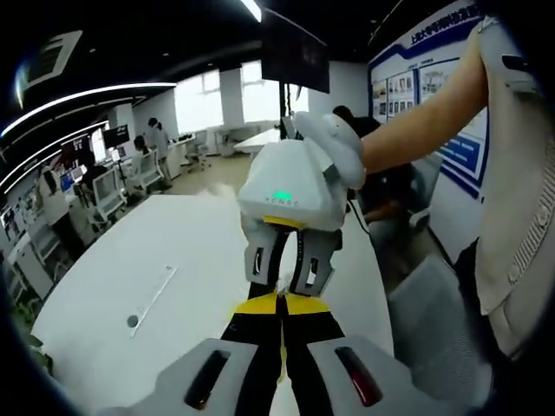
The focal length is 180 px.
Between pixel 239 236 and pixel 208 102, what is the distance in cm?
510.3

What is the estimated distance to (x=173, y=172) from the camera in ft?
12.198

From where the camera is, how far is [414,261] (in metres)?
1.335

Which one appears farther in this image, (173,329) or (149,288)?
(149,288)

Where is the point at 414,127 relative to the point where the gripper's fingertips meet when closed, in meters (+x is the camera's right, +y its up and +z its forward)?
(0.193, 0.164, 0.067)

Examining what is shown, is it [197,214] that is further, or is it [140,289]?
[197,214]

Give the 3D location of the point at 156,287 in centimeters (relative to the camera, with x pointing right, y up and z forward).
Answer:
(-34.9, -22.2, 39.3)

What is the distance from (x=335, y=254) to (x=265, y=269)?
0.387 meters

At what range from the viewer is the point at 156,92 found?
3.975 metres

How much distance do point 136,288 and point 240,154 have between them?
4869mm

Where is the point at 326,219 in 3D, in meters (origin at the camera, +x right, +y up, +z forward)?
(0.027, -0.007, 0.106)

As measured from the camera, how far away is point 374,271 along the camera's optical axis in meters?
0.425

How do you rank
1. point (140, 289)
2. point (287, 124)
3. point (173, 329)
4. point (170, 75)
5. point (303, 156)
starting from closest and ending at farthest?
point (303, 156)
point (173, 329)
point (140, 289)
point (287, 124)
point (170, 75)

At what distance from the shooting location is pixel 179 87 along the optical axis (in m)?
4.002

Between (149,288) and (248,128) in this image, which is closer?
(149,288)

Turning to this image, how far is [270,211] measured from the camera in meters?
0.103

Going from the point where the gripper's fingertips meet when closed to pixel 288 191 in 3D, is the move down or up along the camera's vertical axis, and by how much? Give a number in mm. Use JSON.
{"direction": "up", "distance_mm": 59}

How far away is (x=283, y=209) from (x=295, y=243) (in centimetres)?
47.1

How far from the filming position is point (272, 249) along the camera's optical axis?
0.526 ft

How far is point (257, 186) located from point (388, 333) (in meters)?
0.399

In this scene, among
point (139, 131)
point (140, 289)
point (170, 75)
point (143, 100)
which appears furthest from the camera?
point (139, 131)

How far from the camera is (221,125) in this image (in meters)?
4.530

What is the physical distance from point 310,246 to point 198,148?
467.8 cm

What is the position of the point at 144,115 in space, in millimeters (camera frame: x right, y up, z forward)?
(-4634, 3127, 4347)

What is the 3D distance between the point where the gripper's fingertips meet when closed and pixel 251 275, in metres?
0.047

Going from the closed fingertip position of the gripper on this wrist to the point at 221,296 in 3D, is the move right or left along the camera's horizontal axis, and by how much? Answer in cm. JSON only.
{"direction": "left", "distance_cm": 14.1}

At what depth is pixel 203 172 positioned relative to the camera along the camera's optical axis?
3903 millimetres
